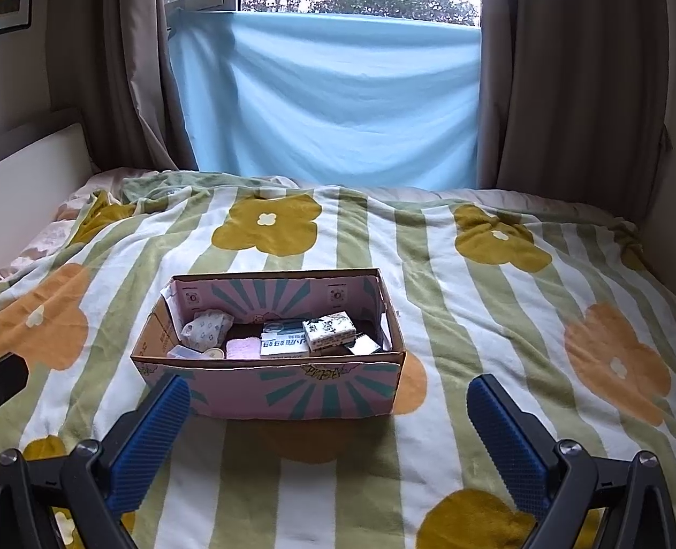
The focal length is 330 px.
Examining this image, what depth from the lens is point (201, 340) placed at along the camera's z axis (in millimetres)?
436

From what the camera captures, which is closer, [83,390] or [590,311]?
[83,390]

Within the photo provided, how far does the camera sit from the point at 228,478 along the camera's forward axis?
31.3 cm

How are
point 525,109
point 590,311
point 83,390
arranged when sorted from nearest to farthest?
point 83,390 < point 590,311 < point 525,109

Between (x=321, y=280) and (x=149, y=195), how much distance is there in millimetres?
648

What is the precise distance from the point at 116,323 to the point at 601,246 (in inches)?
45.90

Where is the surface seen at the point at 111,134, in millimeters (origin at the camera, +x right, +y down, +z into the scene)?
(-848, -542, 943)

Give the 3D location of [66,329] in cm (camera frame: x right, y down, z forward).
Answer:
(-47.3, 9.3, 42.4)

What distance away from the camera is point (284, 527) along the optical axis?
0.275m

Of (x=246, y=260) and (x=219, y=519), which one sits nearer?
(x=219, y=519)

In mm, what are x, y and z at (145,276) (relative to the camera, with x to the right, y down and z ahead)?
(-356, 2, 534)

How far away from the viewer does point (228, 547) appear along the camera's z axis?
247 mm

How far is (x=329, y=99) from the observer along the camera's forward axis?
100.3cm

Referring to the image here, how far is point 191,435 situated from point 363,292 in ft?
1.013

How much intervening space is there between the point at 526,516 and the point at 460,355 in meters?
0.252

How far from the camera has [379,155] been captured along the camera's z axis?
3.628 ft

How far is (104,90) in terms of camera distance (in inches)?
32.94

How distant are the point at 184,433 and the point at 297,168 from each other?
1002mm

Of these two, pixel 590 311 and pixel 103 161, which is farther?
pixel 103 161

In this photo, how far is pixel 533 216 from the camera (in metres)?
0.782

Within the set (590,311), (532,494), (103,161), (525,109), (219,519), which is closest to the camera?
(532,494)

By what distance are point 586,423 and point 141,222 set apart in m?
0.927

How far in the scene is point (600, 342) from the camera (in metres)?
0.449
